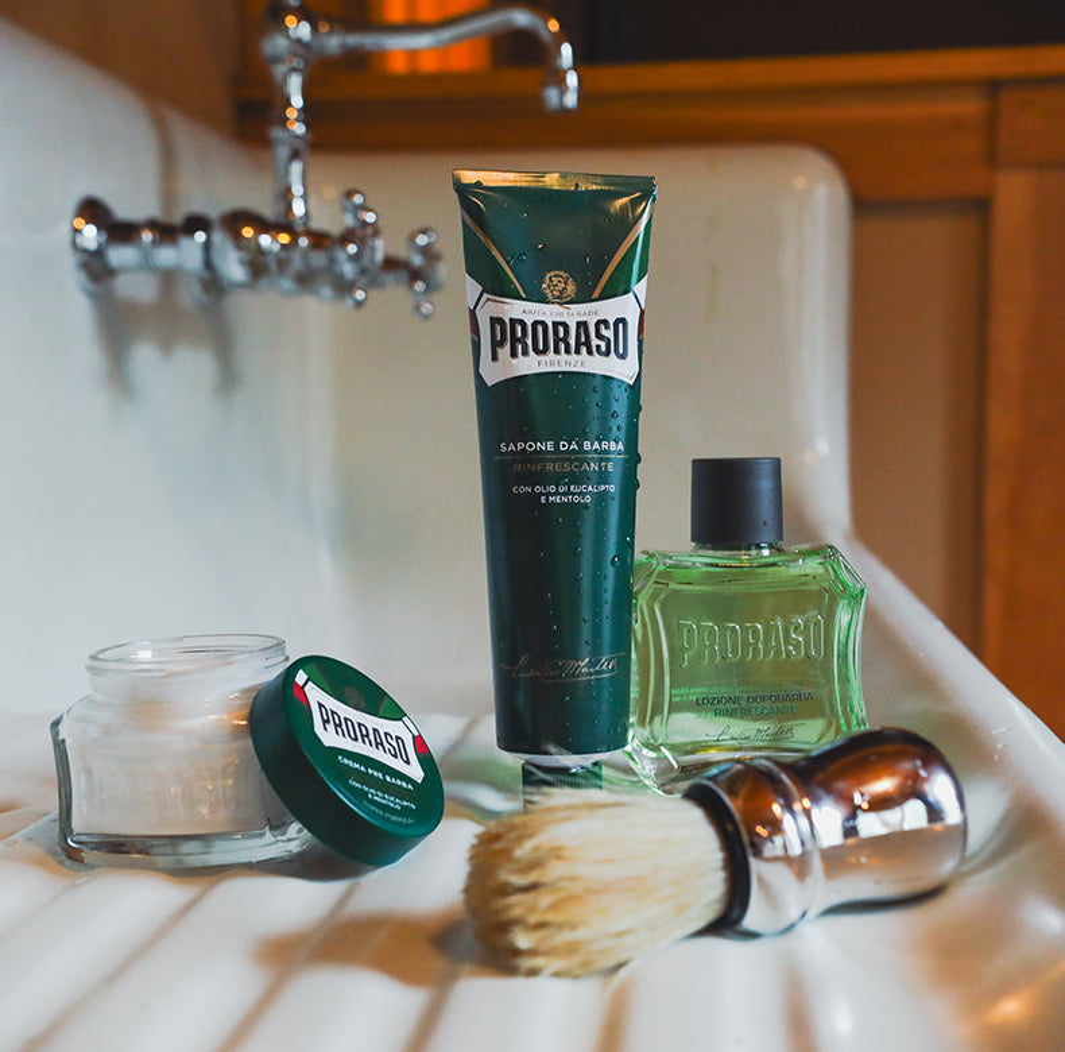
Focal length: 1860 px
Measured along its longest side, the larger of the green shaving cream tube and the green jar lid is the green shaving cream tube.
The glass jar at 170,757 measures 7 centimeters across.
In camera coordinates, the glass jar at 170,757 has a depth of 46 centimeters.
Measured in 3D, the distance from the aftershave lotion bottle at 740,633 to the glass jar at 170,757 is 17 centimeters.
